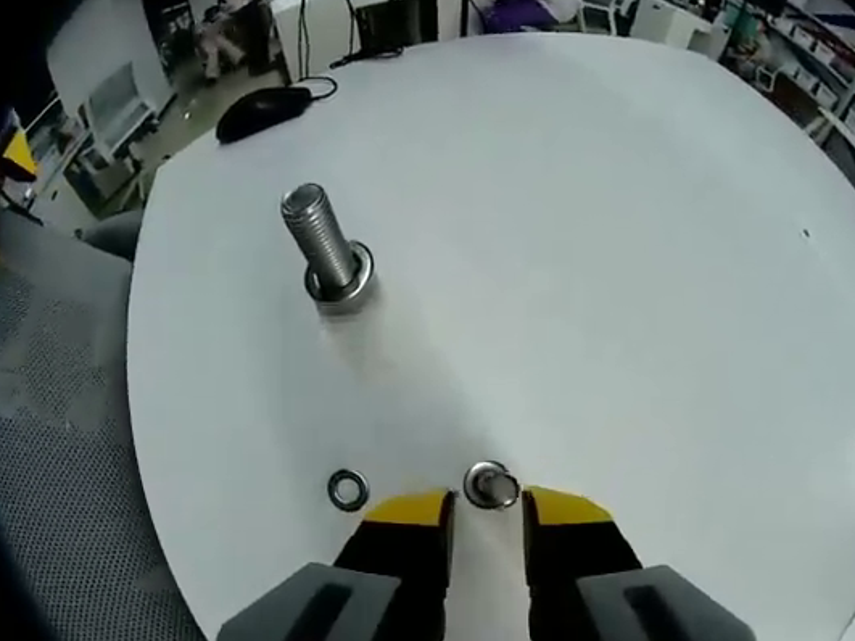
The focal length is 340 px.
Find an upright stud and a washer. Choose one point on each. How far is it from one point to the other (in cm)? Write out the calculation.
Upright stud: at (324, 242), depth ≈ 12.5 cm
Washer: at (490, 483), depth ≈ 13.2 cm
Offset in the image plane ≈ 12.0 cm
Depth offset = 13.2 − 12.5 = 0.7 cm
Total distance = √(offset in the image plane² + depth offset²) = √(12.0² + 0.7²) = 12.0 cm
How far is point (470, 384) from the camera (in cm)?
15.2
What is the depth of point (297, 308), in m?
0.166
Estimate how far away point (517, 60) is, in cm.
30.7
